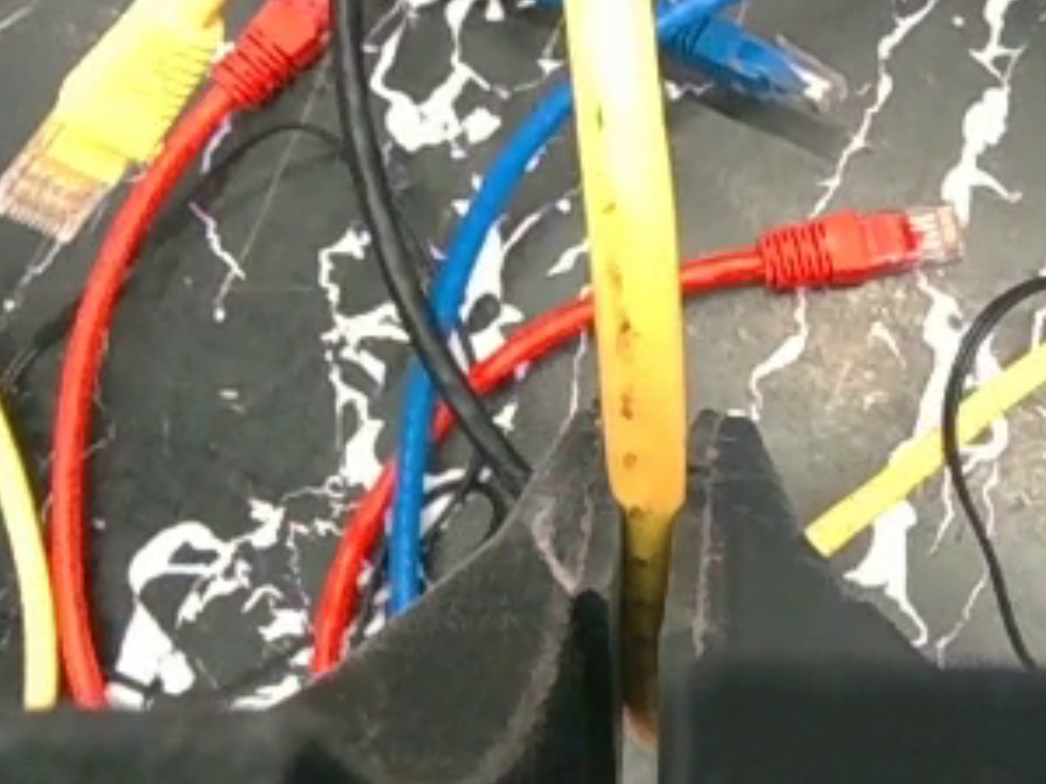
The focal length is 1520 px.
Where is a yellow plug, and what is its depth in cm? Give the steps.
Location: (138, 75)
Endpoints: (63, 88), (157, 149)
Span in the image = sqrt((157 - 63)^2 + (149 - 88)^2) = 112 px
Actual span: about 1.4 cm
Distance from the camera = focal length * actual span / span in the image = 1520 * 1.4 / 112 = 19.0 cm
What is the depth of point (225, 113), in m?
0.335
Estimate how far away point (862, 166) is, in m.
0.328
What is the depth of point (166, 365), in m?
0.329
